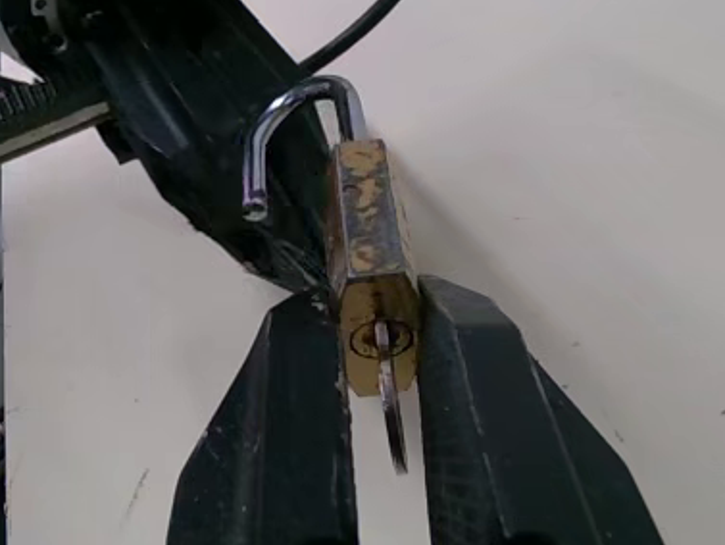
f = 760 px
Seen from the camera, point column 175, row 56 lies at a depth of 136 mm.
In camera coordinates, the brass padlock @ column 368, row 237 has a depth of 95 mm.
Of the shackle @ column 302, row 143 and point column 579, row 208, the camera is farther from point column 579, row 208.
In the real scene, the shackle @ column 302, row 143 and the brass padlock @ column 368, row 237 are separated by 35 mm, point to point.
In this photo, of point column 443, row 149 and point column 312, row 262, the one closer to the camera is point column 312, row 262.
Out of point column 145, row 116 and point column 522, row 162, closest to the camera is point column 145, row 116.
